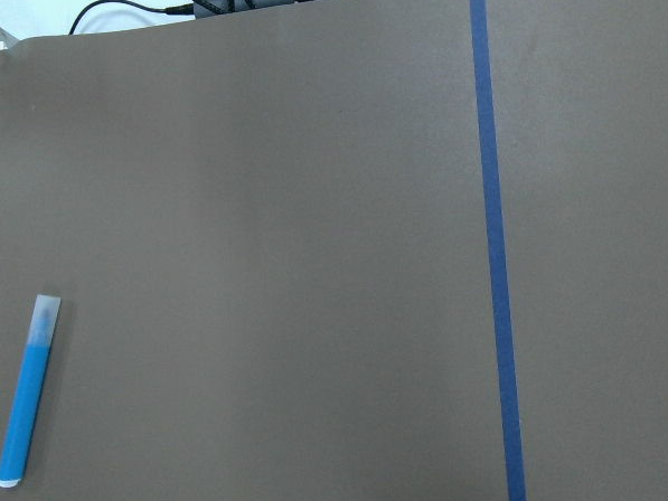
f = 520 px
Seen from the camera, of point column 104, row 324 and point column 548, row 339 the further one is point column 104, row 324.
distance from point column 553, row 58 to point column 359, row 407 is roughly 10.2 inches
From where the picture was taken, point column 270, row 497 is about 13.0 inches away.
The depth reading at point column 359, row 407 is 12.9 inches.
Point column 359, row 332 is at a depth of 13.2 inches.
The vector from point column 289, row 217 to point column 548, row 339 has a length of 7.2 inches.
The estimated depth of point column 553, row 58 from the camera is 13.2 inches.
